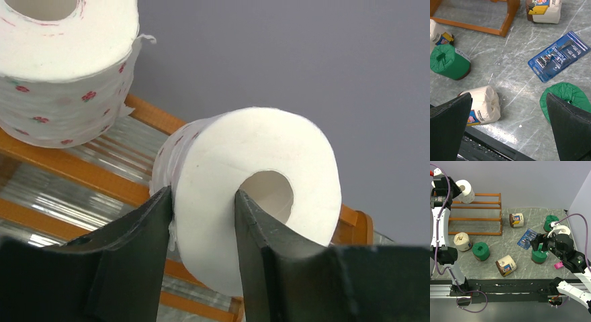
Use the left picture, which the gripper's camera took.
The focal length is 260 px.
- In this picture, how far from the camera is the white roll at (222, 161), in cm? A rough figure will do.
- 13 cm
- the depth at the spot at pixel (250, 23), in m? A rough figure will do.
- 0.33 m
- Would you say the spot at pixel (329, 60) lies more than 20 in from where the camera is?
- no
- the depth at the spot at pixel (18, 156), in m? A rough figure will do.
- 0.21 m
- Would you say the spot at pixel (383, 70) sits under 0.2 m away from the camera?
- no
